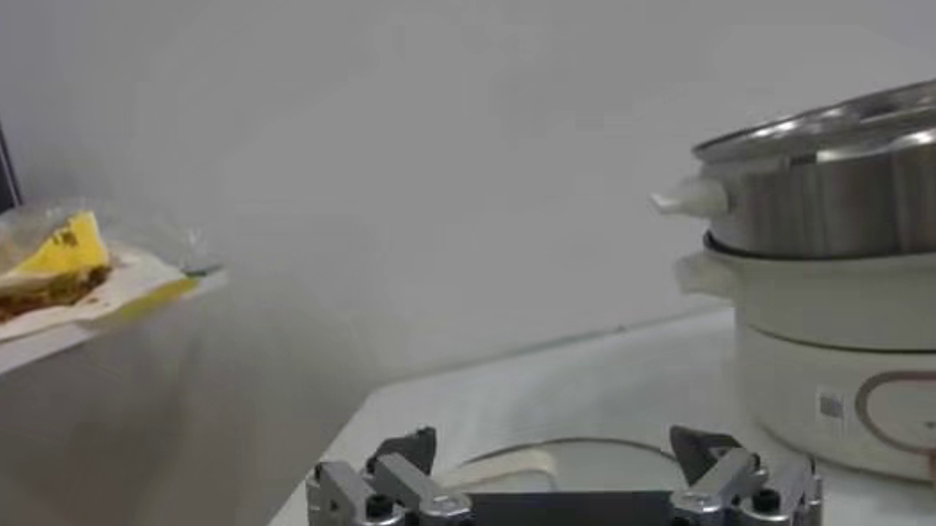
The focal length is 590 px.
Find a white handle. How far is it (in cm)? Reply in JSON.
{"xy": [693, 198], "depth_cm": 40.4}
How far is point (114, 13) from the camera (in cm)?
70.9
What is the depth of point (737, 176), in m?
0.377
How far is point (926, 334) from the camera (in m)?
0.316
